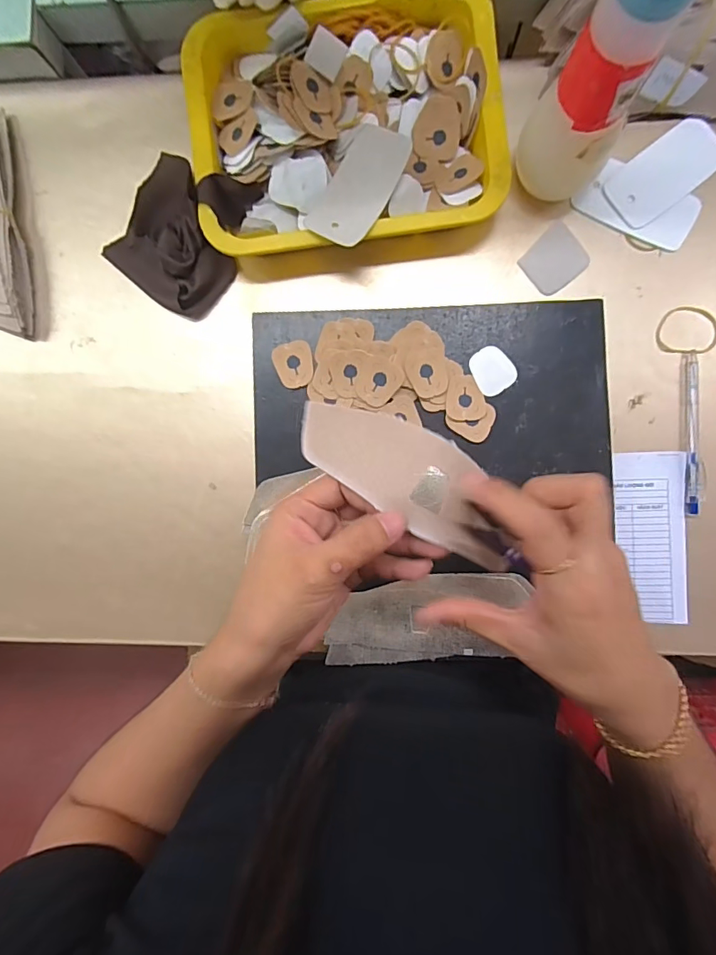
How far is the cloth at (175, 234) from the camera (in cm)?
41.1
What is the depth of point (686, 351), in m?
0.405
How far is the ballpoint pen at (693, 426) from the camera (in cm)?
40.5
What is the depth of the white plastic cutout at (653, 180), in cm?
40.4
